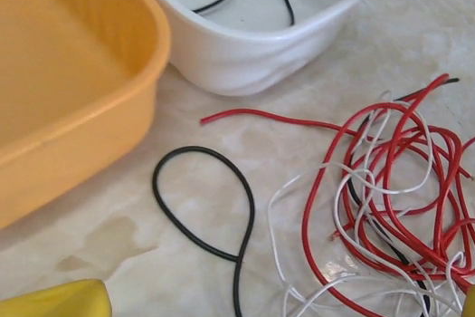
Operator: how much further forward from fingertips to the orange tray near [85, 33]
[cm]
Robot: about 17.5 centimeters
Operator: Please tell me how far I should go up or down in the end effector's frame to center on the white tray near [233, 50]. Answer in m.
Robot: up: 0.046 meters
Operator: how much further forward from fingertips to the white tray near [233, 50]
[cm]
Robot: about 12.9 centimeters
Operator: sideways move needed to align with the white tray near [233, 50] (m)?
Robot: left: 0.028 meters
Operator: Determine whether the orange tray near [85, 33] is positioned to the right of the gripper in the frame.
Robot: no
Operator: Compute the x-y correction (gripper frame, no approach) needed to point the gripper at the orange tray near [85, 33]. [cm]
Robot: left: 13.1 centimeters and up: 5.1 centimeters
